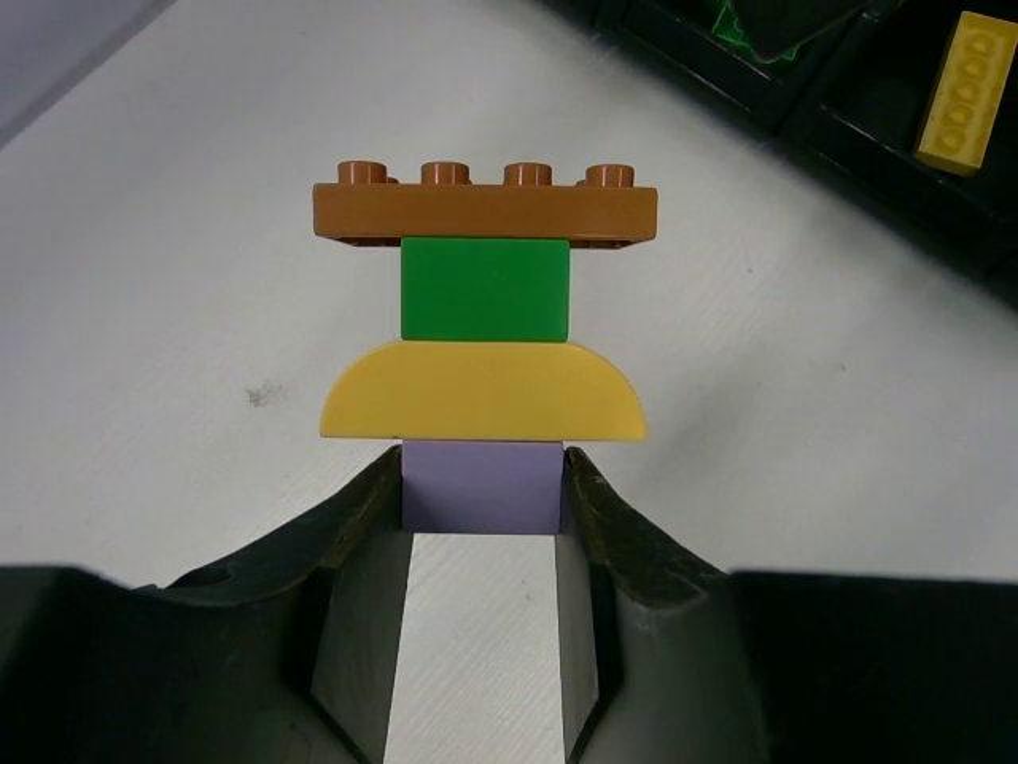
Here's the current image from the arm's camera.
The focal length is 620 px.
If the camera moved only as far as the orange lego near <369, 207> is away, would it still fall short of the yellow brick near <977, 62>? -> yes
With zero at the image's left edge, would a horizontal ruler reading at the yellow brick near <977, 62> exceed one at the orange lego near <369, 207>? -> yes
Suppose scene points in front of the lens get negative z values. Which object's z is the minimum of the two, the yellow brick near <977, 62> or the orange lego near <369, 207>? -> the yellow brick
